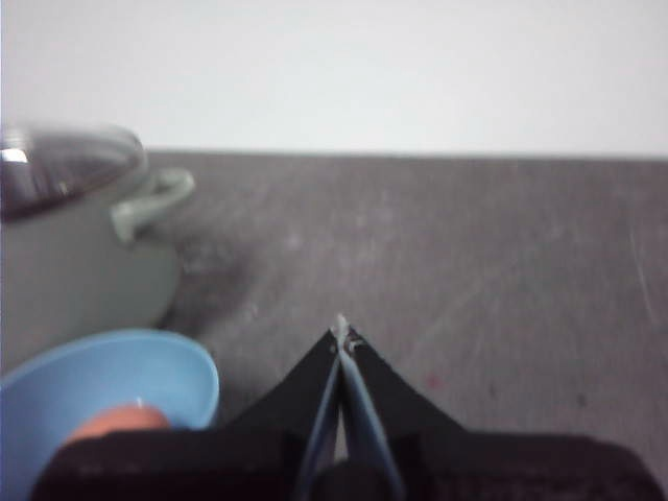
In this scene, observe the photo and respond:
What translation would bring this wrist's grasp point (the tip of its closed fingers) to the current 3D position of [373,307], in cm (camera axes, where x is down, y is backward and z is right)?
(2.2, -25.6, 2.6)

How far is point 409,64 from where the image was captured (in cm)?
70.3

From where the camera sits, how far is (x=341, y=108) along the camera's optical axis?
2.491ft

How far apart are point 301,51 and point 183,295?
18.51 inches

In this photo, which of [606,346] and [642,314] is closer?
[606,346]

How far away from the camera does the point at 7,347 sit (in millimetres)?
254

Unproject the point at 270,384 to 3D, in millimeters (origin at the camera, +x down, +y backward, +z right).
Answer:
(92, -318, -48)

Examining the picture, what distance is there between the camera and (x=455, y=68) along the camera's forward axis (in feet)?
2.269

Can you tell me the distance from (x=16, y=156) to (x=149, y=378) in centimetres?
24.4

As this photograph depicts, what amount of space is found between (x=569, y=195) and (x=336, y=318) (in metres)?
0.362

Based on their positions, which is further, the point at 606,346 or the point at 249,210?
the point at 249,210

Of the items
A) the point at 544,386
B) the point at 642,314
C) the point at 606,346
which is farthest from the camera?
the point at 642,314

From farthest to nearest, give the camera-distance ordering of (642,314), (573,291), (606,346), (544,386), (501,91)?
(501,91) > (573,291) > (642,314) > (606,346) > (544,386)

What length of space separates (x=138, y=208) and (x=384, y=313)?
0.199 metres

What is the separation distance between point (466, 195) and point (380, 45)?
277 mm

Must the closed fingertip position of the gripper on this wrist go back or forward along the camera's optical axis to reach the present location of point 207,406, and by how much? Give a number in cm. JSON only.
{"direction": "forward", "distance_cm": 11.3}

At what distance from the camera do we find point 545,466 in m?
0.054

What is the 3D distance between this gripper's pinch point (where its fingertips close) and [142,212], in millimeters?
206

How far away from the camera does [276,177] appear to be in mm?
690

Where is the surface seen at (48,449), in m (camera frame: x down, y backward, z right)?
(0.109, -0.255, -0.159)

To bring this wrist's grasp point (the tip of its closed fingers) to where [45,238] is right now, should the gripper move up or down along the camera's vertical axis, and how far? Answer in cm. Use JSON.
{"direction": "up", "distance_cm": 3.2}

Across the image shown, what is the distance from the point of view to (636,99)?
0.660m

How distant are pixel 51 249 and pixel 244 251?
9.39 inches

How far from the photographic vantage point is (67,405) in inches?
10.55

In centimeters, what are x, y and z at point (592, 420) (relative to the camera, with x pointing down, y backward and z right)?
(10.1, -27.8, 14.7)

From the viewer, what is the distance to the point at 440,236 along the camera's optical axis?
49.7 centimetres

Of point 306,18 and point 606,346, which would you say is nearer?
point 606,346
